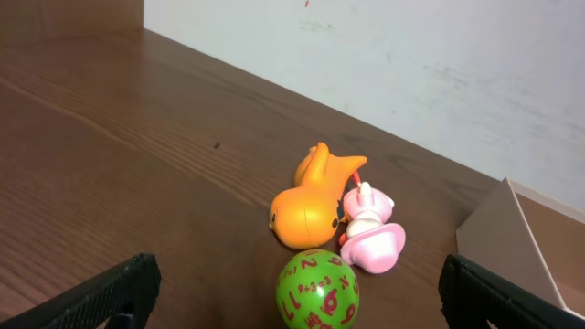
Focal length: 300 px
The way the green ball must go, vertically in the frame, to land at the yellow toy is up.
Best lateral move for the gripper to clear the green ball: left.
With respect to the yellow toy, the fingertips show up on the left side of the frame.
